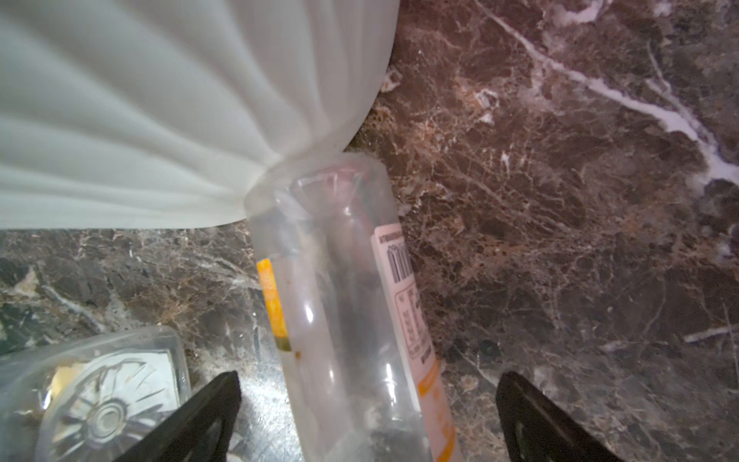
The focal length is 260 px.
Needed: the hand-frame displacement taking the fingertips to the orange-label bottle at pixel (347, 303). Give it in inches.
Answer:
0.2 to the left; 1.4 up; 0.1 forward
